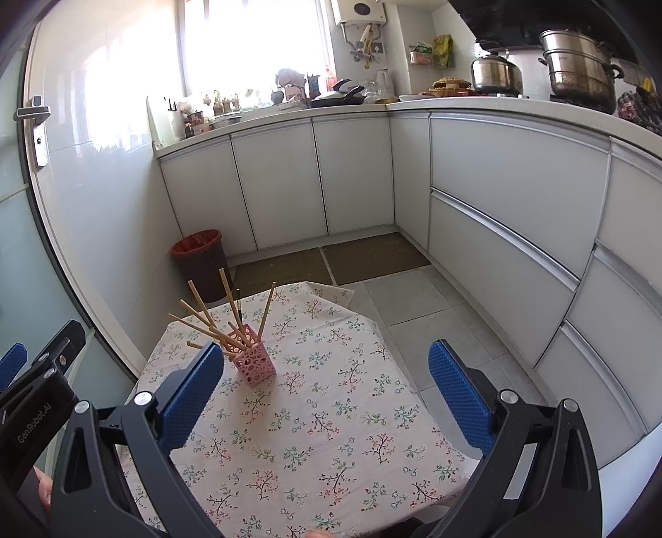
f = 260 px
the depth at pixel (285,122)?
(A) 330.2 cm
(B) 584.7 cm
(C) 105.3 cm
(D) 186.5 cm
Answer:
C
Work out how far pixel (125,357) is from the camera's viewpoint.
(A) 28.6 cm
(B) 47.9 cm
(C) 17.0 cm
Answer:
B
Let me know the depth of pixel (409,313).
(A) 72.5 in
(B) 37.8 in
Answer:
B
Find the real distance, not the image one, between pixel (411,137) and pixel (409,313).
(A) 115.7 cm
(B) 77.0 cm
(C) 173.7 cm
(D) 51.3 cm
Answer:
B
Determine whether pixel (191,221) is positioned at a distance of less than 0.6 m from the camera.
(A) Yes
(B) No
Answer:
B
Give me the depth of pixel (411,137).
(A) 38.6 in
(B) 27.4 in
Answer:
A
